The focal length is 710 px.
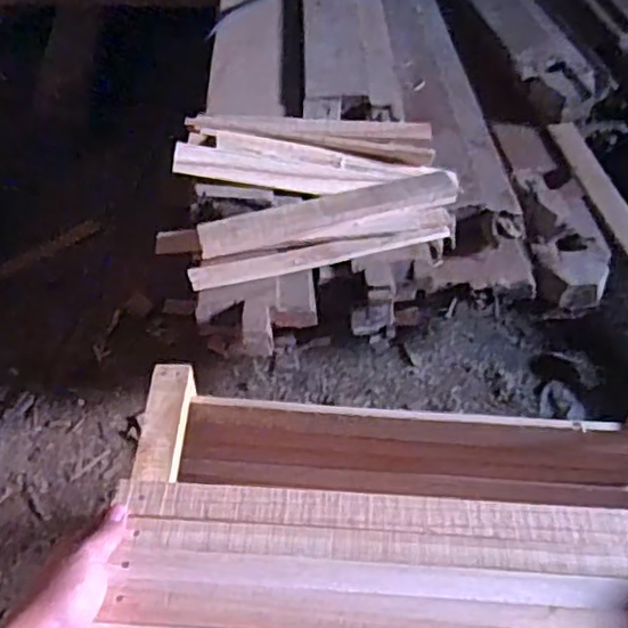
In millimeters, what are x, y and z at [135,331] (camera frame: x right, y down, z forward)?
(-295, 28, 1164)

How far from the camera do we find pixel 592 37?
1.274 metres

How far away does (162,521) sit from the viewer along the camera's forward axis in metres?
0.596

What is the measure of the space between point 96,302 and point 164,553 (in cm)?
69.3

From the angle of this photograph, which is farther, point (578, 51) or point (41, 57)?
point (41, 57)

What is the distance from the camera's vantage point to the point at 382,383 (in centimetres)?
112.7

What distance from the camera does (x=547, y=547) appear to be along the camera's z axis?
574 millimetres

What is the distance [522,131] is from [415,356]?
0.408 meters

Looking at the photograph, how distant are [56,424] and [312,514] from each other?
23.85 inches

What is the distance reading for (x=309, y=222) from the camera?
78.5 centimetres

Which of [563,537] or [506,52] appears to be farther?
[506,52]

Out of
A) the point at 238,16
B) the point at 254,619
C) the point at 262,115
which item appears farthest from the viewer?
the point at 238,16

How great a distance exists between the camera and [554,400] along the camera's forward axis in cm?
109.4

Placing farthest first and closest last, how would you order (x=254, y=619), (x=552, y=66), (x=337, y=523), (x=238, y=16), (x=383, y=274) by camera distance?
1. (x=552, y=66)
2. (x=238, y=16)
3. (x=383, y=274)
4. (x=337, y=523)
5. (x=254, y=619)

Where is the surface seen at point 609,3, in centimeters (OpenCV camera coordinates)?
(55.7, -58.5, 133.9)

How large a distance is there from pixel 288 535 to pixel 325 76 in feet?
2.078

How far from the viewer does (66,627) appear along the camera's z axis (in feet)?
1.649

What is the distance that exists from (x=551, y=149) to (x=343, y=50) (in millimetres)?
374

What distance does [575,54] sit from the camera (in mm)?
1214

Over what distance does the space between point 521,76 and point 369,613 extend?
0.970 m

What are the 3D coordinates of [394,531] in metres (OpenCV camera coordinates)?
(0.067, 0.181, 0.583)

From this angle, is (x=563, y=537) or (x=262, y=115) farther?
(x=262, y=115)

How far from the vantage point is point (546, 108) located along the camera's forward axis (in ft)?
3.797
